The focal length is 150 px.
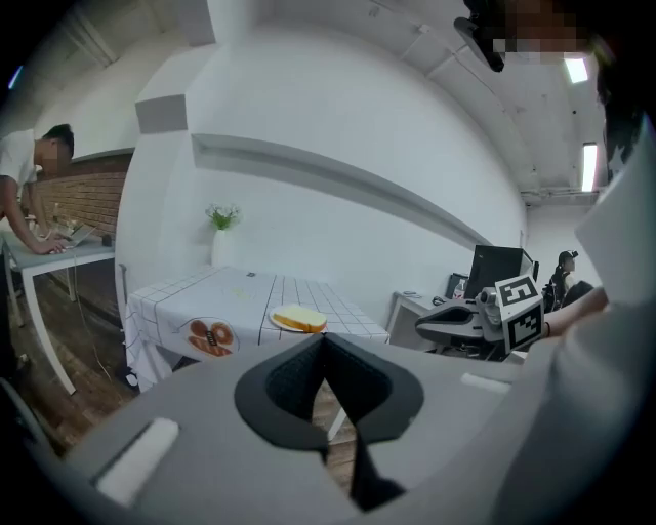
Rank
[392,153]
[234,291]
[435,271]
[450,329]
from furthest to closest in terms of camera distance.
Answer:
[435,271] → [392,153] → [234,291] → [450,329]

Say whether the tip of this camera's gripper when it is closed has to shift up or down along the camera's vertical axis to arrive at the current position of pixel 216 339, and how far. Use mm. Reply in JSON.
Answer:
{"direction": "down", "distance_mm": 154}

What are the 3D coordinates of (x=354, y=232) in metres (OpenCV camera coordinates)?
(0.187, -0.187, 1.022)

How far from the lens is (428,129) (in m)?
0.926

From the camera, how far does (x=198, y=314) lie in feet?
1.060

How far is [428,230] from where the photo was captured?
1.174 m

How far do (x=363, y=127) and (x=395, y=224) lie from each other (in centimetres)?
70.1

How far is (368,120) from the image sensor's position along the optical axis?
2.600 feet

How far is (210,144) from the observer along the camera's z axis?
26.95 inches

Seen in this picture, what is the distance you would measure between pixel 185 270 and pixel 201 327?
0.775m

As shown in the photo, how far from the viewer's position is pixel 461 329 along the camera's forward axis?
170 mm

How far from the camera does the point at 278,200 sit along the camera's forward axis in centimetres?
88.4

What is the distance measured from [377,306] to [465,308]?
1.016m

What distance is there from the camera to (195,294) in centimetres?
41.4

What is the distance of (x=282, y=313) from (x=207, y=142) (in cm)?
107.6

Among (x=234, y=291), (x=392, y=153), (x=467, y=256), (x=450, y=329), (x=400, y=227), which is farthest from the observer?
(x=467, y=256)

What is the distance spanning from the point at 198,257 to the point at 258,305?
27.09 inches

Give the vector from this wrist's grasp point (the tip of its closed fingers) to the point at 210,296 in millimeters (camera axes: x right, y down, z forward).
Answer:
(-391, 69, 326)

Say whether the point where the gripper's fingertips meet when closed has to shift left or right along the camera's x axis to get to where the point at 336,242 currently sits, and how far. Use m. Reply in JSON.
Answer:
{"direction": "right", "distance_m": 0.060}

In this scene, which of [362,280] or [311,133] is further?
[362,280]

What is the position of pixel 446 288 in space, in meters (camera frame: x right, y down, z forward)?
(1.231, 0.296, 1.344)

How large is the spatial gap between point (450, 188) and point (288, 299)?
1489mm

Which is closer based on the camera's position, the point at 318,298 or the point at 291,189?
the point at 318,298

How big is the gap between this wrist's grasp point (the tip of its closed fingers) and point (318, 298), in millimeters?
590

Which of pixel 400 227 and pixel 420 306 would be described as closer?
pixel 420 306

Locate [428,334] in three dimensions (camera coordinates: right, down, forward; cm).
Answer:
(15.9, 11.7, 20.1)

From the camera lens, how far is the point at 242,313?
0.402 metres
